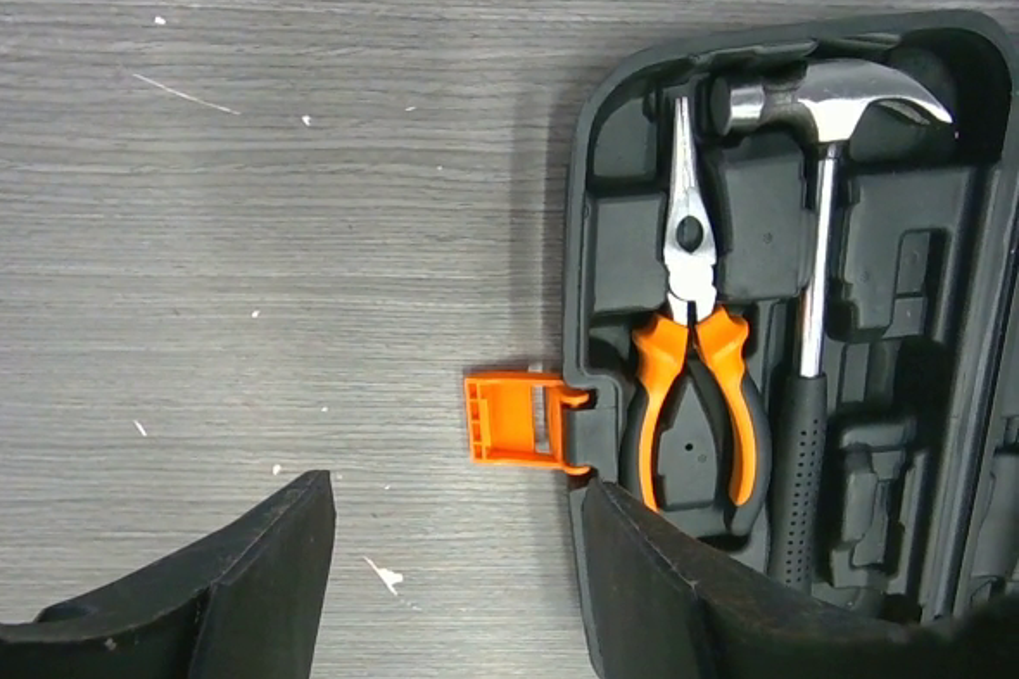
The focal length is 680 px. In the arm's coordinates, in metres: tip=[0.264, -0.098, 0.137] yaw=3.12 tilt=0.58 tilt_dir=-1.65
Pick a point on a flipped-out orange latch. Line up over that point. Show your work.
Flipped-out orange latch: at (498, 394)
Going straight down, the gripper lands at: (442, 361)
Error right in the picture ≈ 0.022 m
Error up in the picture ≈ -0.012 m
Picture right, in the arm's axes = (cos(yaw), sin(yaw)) = (cos(3.12), sin(3.12)) = (-1.000, 0.022)
Picture up, in the arm's axes = (-sin(yaw), cos(yaw)) = (-0.022, -1.000)
Move = error right * picture right + error up * picture up = 0.022 * (-1.000, 0.022) + (-0.012) * (-0.022, -1.000) = (-0.022, 0.012) m
Target = tip + move = (0.264, -0.098) + (-0.022, 0.012) = (0.242, -0.086) m
Length of the move = sqrt((-0.022)^2 + 0.012^2) = 0.025 m
Already lined up (within 0.02 m)? 0.025 >= 0.02, so no
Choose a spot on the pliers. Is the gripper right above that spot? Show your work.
Pliers: at (691, 256)
Going straight down, the gripper lands at: (442, 361)
Error right in the picture ≈ 0.085 m
Error up in the picture ≈ 0.044 m
Picture right, in the arm's axes = (cos(yaw), sin(yaw)) = (cos(3.12), sin(3.12)) = (-1.000, 0.022)
Picture up, in the arm's axes = (-sin(yaw), cos(yaw)) = (-0.022, -1.000)
Move = error right * picture right + error up * picture up = 0.085 * (-1.000, 0.022) + 0.044 * (-0.022, -1.000) = (-0.086, -0.042) m
Target = tip + move = (0.264, -0.098) + (-0.086, -0.042) = (0.178, -0.140) m
Length of the move = sqrt((-0.086)^2 + (-0.042)^2) = 0.096 m
Lined up (within 0.02 m)? 0.096 >= 0.02, so no
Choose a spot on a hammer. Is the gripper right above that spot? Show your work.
Hammer: at (821, 101)
Going straight down, the gripper lands at: (442, 361)
Error right in the picture ≈ 0.120 m
Error up in the picture ≈ 0.094 m
Picture right, in the arm's axes = (cos(yaw), sin(yaw)) = (cos(3.12), sin(3.12)) = (-1.000, 0.022)
Picture up, in the arm's axes = (-sin(yaw), cos(yaw)) = (-0.022, -1.000)
Move = error right * picture right + error up * picture up = 0.120 * (-1.000, 0.022) + 0.094 * (-0.022, -1.000) = (-0.122, -0.091) m
Target = tip + move = (0.264, -0.098) + (-0.122, -0.091) = (0.142, -0.189) m
Length of the move = sqrt((-0.122)^2 + (-0.091)^2) = 0.152 m
Lined up (within 0.02 m)? 0.152 >= 0.02, so no
